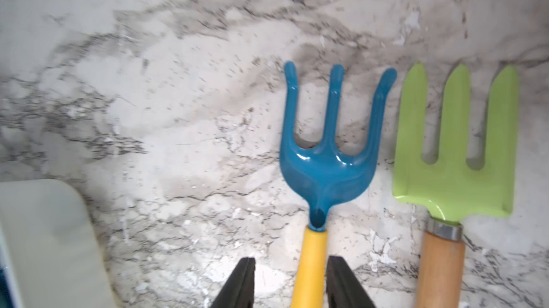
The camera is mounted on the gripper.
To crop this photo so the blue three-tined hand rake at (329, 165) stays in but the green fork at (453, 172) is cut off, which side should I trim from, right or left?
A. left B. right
B. right
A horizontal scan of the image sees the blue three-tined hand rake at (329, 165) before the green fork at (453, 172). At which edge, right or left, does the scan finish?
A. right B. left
A. right
